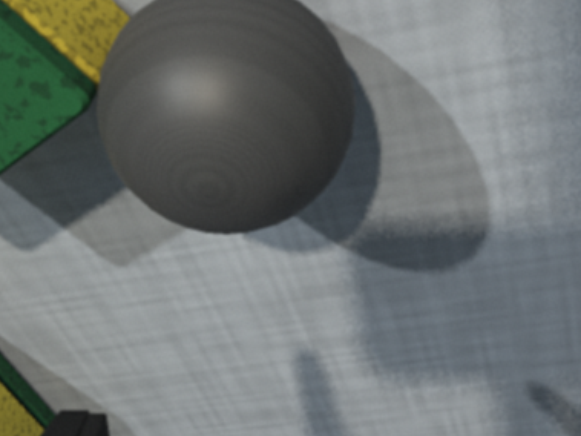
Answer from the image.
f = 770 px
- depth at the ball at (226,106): 4.7 inches
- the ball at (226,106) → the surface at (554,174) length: 3.6 inches
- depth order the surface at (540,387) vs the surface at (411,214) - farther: the surface at (540,387)
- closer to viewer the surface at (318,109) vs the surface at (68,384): the surface at (318,109)
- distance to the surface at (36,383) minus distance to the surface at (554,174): 2.9 inches
